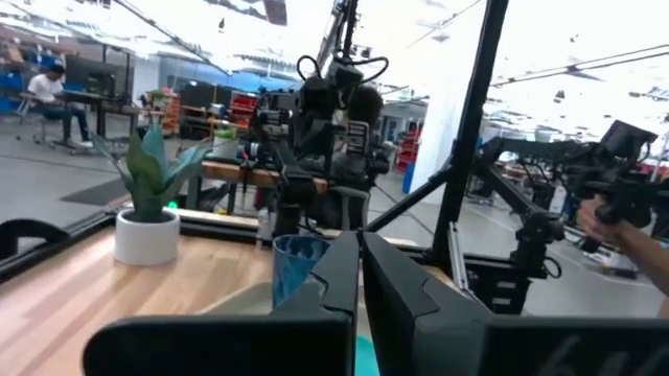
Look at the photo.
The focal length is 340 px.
Operator: If you stretched a string from the point at (487, 66) straight to the point at (613, 94), how long would it be?
Robot: 495.9 cm.
Operator: What is the true 3D distance from the point at (229, 196) to the point at (192, 53)?
Robot: 337.3 cm.
Operator: the depth at the point at (613, 94)?
Robot: 432.2 cm.
Operator: Estimate the distance that separates the point at (77, 264) and the point at (497, 264).
Robot: 83.6 cm.
Operator: Along the viewing direction, how far away is the point at (77, 264)?
Robot: 51.9 cm.
Operator: Report the depth difference of the point at (192, 53) with respect to the point at (497, 264).
Robot: 420.5 cm.
Operator: Depth check: which is nearer the camera, the point at (487, 66) or the point at (305, 347)?
Robot: The point at (305, 347).
